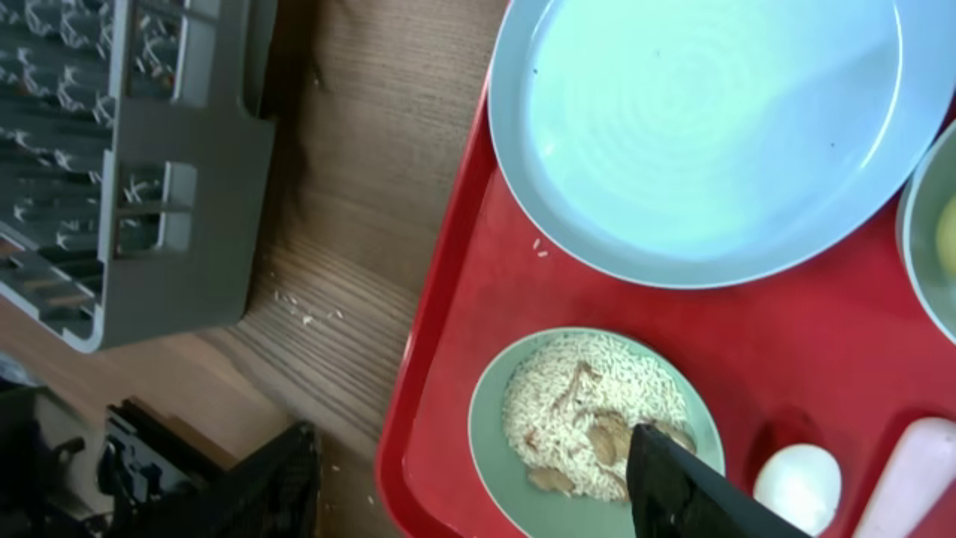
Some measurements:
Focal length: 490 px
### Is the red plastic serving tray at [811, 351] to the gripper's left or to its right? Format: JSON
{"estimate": "right"}

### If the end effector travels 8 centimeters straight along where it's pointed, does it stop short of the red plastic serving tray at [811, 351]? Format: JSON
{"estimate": true}

